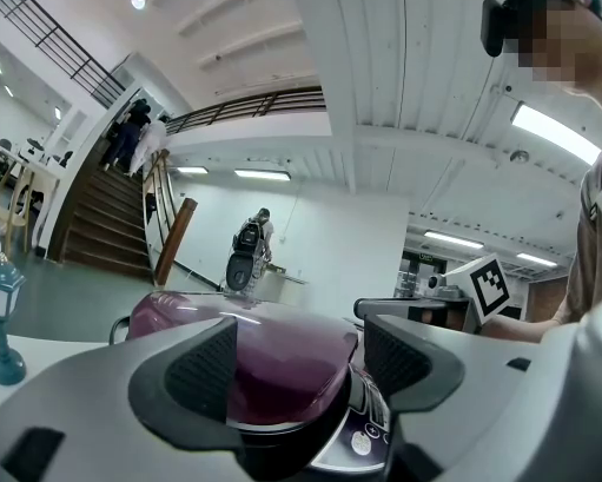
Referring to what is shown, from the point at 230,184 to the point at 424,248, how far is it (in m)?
5.01

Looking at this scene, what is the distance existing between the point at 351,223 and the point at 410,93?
1.99 meters

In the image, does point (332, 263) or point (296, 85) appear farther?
point (296, 85)

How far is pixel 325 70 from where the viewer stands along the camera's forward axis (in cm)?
107.9

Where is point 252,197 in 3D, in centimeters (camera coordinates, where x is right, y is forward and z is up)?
(-101.3, 358.3, 90.7)

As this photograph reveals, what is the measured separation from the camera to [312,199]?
10.377 feet

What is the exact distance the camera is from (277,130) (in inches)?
82.85

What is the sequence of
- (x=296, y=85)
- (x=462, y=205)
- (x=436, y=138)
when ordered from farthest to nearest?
(x=296, y=85)
(x=462, y=205)
(x=436, y=138)

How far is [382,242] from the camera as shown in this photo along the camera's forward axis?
8.660 feet

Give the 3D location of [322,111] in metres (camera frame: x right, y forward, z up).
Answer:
(0.309, 2.208, 1.882)

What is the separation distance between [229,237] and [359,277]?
2581 mm

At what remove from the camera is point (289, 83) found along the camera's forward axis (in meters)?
4.34

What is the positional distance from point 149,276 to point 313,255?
2.48 metres

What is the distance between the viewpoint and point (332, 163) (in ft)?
8.66

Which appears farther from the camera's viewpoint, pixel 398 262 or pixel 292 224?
pixel 292 224

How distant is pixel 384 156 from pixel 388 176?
17.39 inches

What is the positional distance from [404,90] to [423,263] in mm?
4900

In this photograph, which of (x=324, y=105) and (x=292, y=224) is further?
(x=292, y=224)

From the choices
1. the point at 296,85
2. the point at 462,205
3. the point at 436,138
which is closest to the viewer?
the point at 436,138

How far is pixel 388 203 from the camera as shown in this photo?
2.75 metres

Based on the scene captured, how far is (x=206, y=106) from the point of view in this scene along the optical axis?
5382 mm

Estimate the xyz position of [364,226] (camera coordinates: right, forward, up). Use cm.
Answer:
(102.6, 277.2, 22.2)

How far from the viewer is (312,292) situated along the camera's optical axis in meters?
2.72
